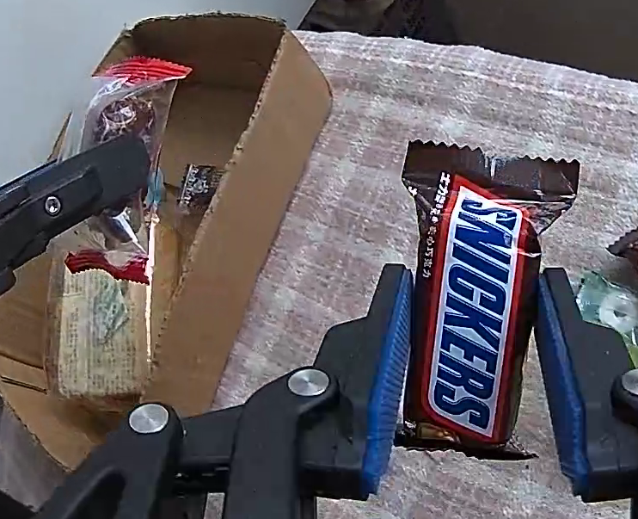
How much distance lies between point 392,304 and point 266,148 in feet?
0.56

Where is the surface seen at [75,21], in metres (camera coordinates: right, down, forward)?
(-0.200, -0.165, 0.350)

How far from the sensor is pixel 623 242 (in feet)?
0.63

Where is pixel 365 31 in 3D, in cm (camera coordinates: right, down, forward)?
(5.6, -31.0, 67.9)

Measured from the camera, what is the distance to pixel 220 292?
25.8 centimetres

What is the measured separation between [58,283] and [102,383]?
7.4 cm

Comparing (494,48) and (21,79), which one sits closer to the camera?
(21,79)

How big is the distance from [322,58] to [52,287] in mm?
227

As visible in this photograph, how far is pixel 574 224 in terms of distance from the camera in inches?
8.54

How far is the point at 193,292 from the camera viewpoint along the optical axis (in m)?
0.24

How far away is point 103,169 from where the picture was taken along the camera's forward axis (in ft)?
0.51

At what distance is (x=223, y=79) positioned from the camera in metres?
0.35

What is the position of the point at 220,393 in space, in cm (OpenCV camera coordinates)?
(-5.6, 7.3, 28.1)

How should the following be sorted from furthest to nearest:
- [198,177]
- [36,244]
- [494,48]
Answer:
[494,48] > [198,177] > [36,244]

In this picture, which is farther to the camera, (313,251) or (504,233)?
(313,251)

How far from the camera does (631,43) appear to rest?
0.60 m

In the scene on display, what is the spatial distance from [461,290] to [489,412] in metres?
0.03

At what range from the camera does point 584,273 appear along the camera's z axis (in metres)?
0.21

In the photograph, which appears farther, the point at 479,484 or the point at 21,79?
the point at 21,79

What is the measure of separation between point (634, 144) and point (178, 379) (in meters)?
0.24

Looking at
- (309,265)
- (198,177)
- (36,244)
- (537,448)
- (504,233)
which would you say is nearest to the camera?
(504,233)

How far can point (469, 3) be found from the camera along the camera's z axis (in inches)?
29.24

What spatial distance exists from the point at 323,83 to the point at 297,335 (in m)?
0.14
